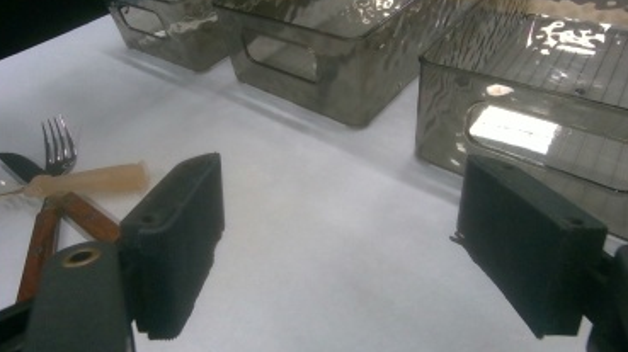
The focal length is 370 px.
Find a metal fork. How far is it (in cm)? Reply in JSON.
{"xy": [60, 150], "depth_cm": 31.1}
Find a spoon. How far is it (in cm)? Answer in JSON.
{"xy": [118, 179], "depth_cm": 25.8}
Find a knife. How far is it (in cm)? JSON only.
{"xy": [68, 204], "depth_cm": 25.1}
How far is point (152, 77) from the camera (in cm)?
39.0
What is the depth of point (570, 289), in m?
0.070
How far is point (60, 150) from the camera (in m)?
0.311
